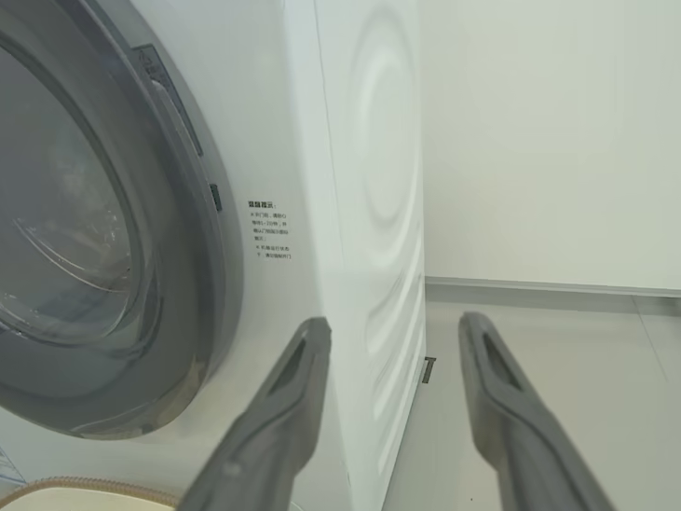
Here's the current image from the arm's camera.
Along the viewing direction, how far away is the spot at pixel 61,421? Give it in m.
Somewhere near 0.499 m.
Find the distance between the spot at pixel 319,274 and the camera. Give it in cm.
It's roughly 36.9 cm from the lens.
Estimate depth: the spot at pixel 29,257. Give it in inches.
About 21.6 in.
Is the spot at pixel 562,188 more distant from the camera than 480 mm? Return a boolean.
True
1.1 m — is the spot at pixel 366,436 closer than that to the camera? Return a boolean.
True
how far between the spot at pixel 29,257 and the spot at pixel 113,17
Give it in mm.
About 344 mm, straight-line.
